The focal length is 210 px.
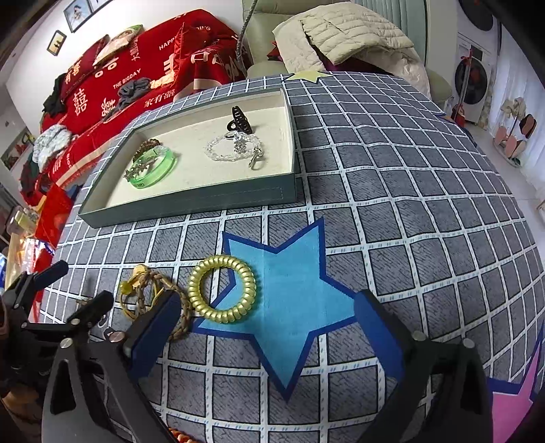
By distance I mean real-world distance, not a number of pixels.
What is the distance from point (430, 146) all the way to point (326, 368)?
0.290 metres

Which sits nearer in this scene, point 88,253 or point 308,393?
point 308,393

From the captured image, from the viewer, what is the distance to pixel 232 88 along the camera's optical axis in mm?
394

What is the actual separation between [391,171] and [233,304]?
20.1 centimetres

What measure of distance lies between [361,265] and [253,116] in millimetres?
265

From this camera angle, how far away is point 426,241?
141 millimetres

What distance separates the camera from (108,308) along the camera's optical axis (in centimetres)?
13.6

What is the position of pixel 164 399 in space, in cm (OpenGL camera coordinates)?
(-8.1, -13.2, -11.1)

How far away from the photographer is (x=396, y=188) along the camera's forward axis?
176 mm

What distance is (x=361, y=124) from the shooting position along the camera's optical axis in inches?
9.43

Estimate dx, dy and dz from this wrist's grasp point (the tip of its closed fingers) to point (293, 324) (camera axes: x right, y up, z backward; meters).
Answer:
(0.017, -0.026, -0.004)

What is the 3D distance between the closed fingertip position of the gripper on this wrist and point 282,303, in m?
0.022

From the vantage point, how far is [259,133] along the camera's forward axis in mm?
258

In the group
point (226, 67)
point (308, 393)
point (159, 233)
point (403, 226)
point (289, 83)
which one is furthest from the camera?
point (226, 67)

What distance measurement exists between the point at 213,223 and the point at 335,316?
0.132 metres

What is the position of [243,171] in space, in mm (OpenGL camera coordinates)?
(-25, 66, -219)

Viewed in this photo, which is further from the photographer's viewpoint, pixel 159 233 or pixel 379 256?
pixel 159 233

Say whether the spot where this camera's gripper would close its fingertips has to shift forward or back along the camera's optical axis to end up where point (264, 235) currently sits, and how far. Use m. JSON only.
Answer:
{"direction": "forward", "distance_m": 0.045}

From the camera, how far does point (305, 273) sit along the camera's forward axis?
5.96 inches

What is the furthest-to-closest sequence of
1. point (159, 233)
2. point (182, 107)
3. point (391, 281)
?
point (182, 107) → point (159, 233) → point (391, 281)

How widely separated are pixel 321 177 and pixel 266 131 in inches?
4.53

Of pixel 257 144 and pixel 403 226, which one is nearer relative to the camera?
pixel 403 226

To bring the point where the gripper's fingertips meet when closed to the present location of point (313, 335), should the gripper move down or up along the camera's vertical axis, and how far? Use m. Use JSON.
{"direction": "down", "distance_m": 0.032}

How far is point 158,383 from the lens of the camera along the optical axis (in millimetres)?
119

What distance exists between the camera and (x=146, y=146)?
0.889 ft

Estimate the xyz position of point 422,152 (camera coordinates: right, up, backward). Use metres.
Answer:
(0.199, 0.103, -0.198)

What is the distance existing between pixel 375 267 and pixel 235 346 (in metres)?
0.118
